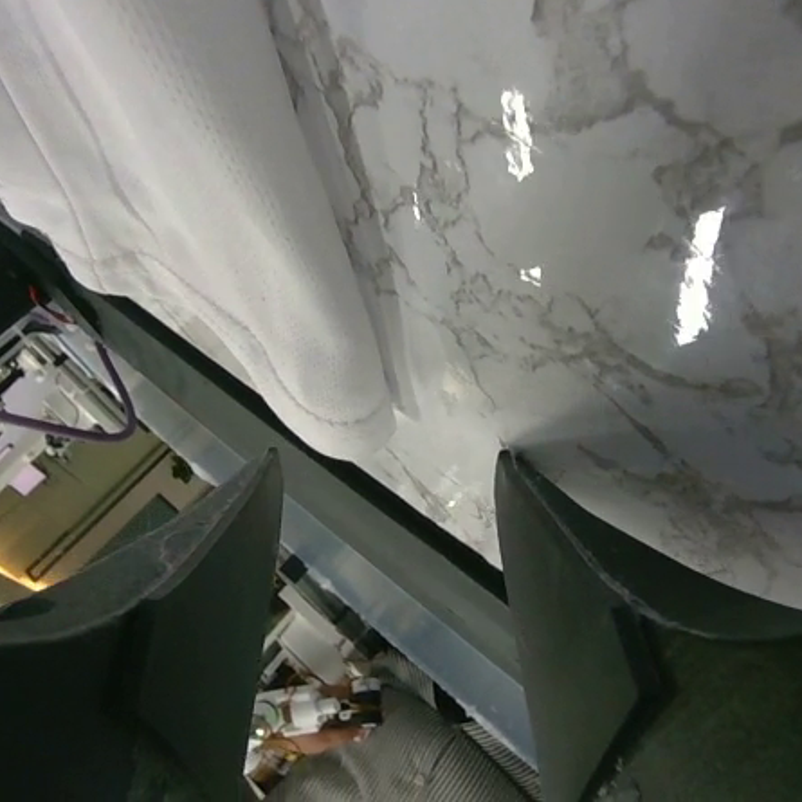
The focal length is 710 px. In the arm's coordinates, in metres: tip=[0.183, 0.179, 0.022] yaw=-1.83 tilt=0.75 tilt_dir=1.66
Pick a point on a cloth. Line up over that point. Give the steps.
Cloth: at (105, 72)
Going straight down, the gripper lands at: (442, 410)
Gap right in the image ≈ -0.062 m
Gap up in the image ≈ 0.064 m
Image right, in the arm's axes = (cos(yaw), sin(yaw)) = (cos(-1.83), sin(-1.83)) = (-0.256, -0.967)
Image up, in the arm's axes = (-sin(yaw), cos(yaw)) = (0.967, -0.256)
Move = gap right · image right + gap up · image up = -0.062 · (-0.256, -0.967) + 0.064 · (0.967, -0.256) = (0.078, 0.044) m
Goal = tip + move = (0.183, 0.179) + (0.078, 0.044) = (0.261, 0.223) m
Distance to move = √(0.078² + 0.044²) = 0.090 m
Lined up before moving (within 0.02 m)? 0.090 ≥ 0.02, so no
